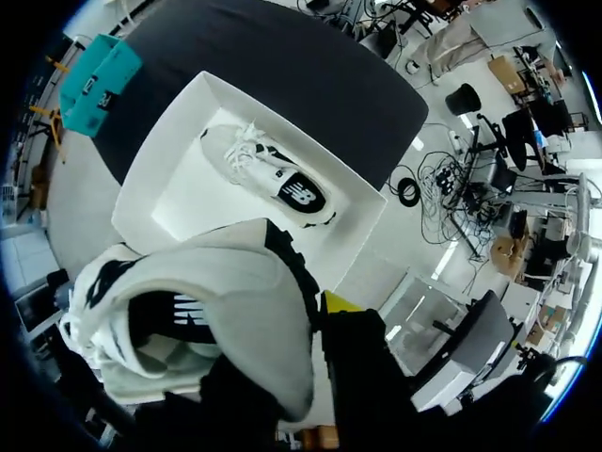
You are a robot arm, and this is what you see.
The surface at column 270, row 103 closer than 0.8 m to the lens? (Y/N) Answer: Y
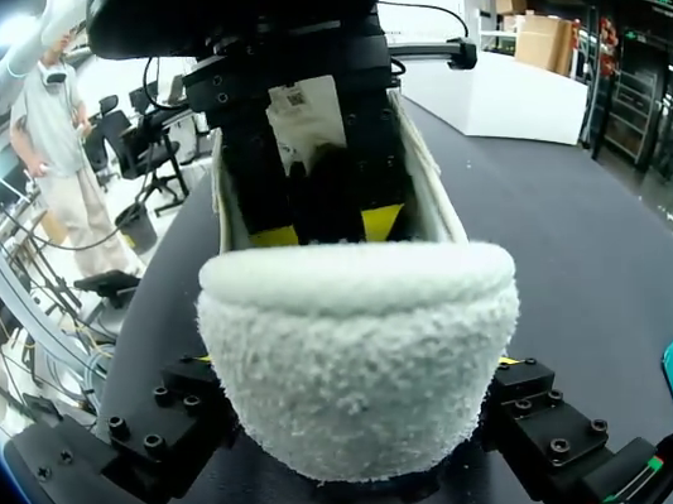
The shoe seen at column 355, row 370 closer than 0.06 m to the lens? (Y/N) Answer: Y
